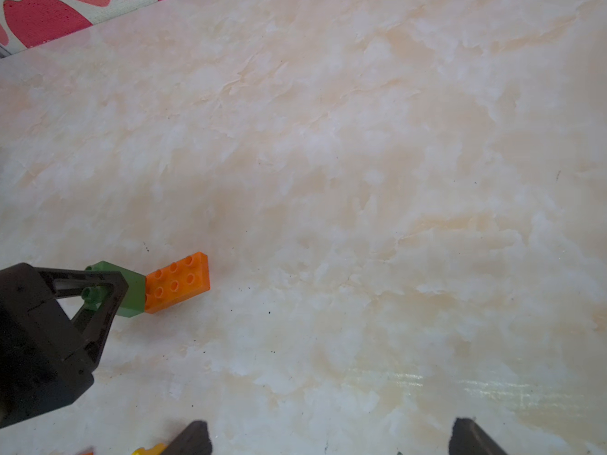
(1) Should the camera pan right to bring the green lego brick at (94, 293) to the centre of the shot?
Solution: no
(2) Which way should the green lego brick at (94, 293) be pushed to move it toward the middle of the photo, left or right?
Solution: right
